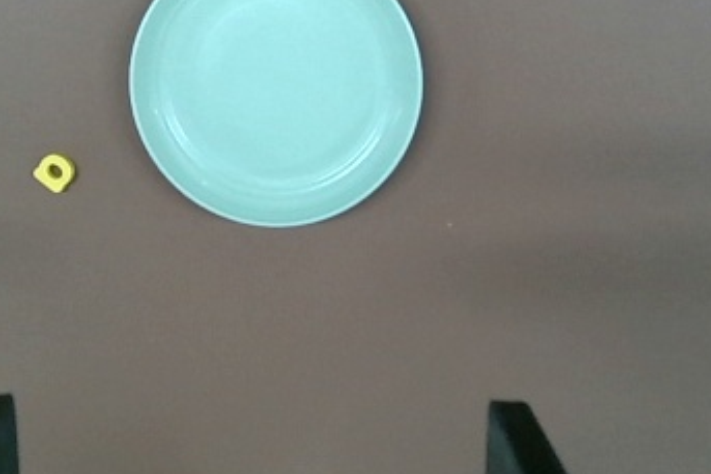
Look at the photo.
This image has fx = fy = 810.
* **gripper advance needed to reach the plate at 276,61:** 407mm
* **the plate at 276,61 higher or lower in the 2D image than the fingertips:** higher
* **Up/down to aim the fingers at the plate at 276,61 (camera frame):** up
